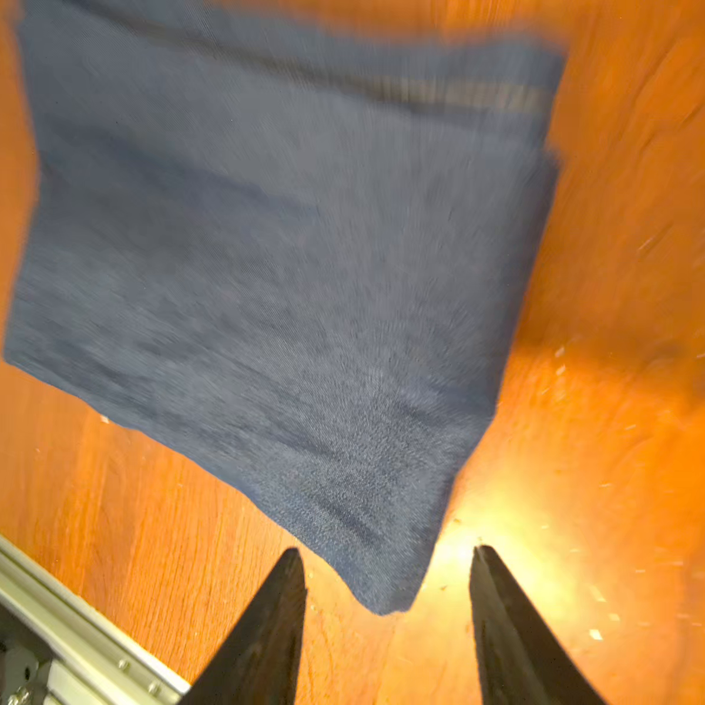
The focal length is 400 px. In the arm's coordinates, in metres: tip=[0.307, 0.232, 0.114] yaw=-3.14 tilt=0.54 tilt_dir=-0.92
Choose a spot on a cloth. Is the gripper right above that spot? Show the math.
Cloth: pixel (294, 187)
Where the gripper would land: (459, 441)
Error right in the image ≈ -0.084 m
Error up in the image ≈ 0.122 m
Image right, in the arm's axes = (cos(yaw), sin(yaw)) = (cos(-3.14), sin(-3.14)) = (-1.000, -0.002)
Image up, in the arm's axes = (-sin(yaw), cos(yaw)) = (0.002, -1.000)
Move = error right · image right + error up · image up = -0.084 · (-1.000, -0.002) + 0.122 · (0.002, -1.000) = (0.084, -0.122) m
Goal = tip + move = (0.307, 0.232) + (0.084, -0.122) = (0.391, 0.110) m
Length of the move = √(0.084² + (-0.122)²) = 0.148 m
Lined up (within 0.02 m)? 0.148 ≥ 0.02, so no
